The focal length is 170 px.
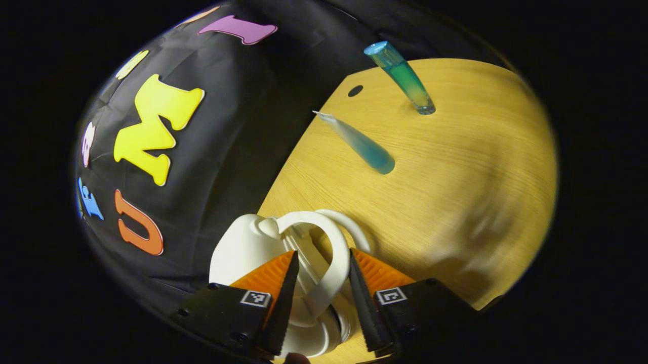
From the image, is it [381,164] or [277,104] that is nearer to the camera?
[381,164]

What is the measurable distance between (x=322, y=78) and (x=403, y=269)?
62.9 cm

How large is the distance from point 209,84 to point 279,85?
0.226 metres

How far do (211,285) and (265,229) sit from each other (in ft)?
0.418

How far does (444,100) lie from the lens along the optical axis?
192 mm

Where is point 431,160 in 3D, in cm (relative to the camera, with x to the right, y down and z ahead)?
(15.0, -3.9, 18.6)

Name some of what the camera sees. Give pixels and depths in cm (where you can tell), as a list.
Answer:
- white suitcase (242,247)
- blue tube (362,145)
- green bottle (402,75)
- wooden table (456,167): 15.4 cm

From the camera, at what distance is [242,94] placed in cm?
35.8

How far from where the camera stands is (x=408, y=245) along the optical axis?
0.160 metres

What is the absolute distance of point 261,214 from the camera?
1.606ft

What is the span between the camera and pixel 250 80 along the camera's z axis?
1.134 feet

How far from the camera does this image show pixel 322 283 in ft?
0.371

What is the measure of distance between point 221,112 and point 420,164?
0.495m

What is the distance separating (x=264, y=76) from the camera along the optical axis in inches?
14.27

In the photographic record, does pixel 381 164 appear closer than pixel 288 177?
Yes

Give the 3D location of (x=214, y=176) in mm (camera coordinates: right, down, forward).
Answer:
(-322, -30, 404)

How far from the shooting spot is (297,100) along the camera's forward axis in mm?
448

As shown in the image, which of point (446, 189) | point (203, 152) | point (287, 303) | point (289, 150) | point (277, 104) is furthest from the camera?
point (289, 150)
